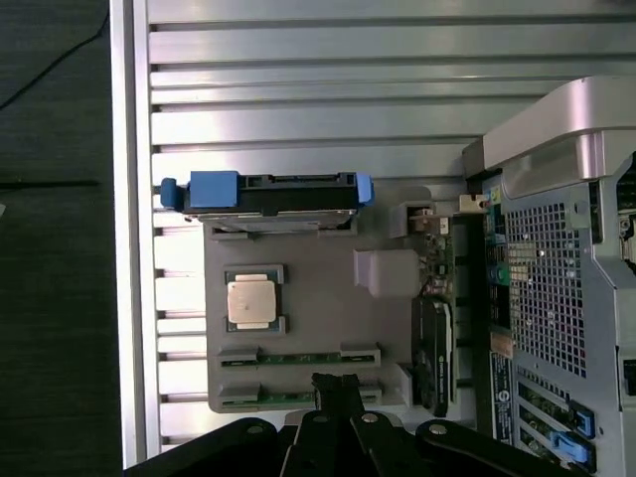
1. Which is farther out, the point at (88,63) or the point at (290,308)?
the point at (88,63)
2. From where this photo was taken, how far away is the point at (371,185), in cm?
roughly 21.4 centimeters
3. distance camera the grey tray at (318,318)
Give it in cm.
roughly 36.6 centimeters
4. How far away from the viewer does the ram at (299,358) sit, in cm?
roughly 35.6 centimeters
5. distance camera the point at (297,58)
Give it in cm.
roughly 38.3 centimeters
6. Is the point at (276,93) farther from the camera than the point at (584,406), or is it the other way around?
the point at (276,93)
